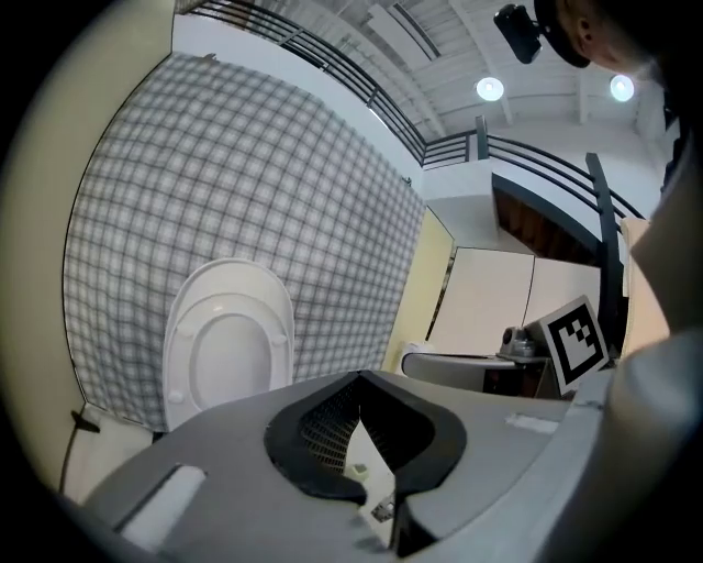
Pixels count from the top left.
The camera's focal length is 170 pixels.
which is nearer, point (345, 131) or point (398, 185)
Answer:
It looks like point (345, 131) is nearer.
Distance from camera: which is greater, point (248, 378) or point (375, 279)?
Answer:
Point (375, 279) is more distant.
Depth to point (435, 264), please.
Answer:
Roughly 151.8 cm.
Work out how far point (398, 185) is from point (442, 167).
Answer:
Around 191.3 cm, point to point.
Quick one: depth of point (264, 238)?
Answer:
Looks like 57.5 cm.
From where this photo was taken, how far away is point (442, 167)?
Answer:
Roughly 211.0 cm.
Based on this photo, what's the distance between point (264, 238) and point (248, 378)?
Answer:
The distance is about 49.3 cm.
